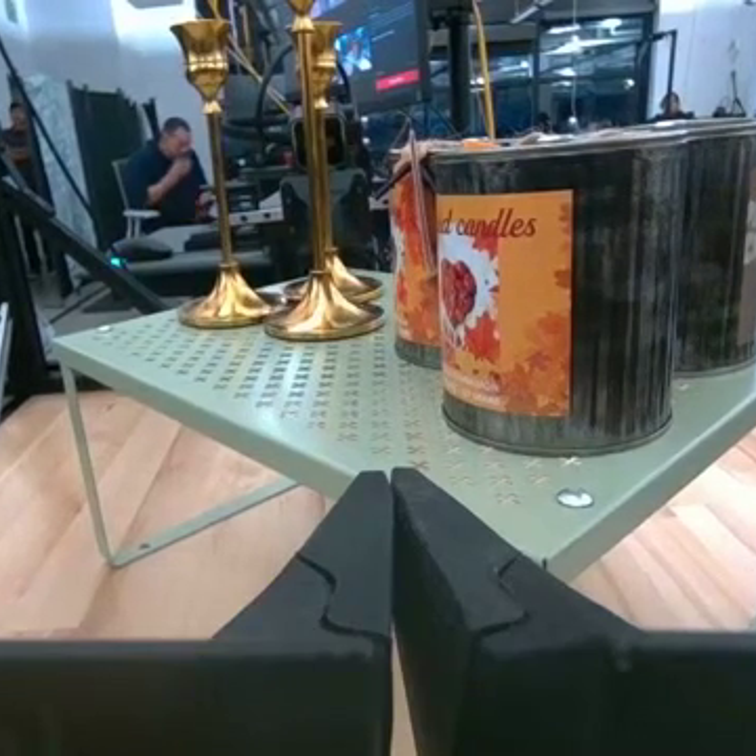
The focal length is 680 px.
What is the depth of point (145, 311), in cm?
74.4
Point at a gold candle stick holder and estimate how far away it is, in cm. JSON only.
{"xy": [234, 307], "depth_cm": 39.1}
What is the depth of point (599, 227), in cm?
16.5
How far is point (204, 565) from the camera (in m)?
0.435
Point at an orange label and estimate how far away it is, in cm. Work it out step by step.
Pixel: (505, 232)
Edge pixels: (505, 196), (505, 412)
Apparent span = 412 - 196 = 216 px
Physical span ≈ 5.8 cm
Depth = focal length * physical span / apparent span = 680 * 5.8 / 216 = 18.3 cm
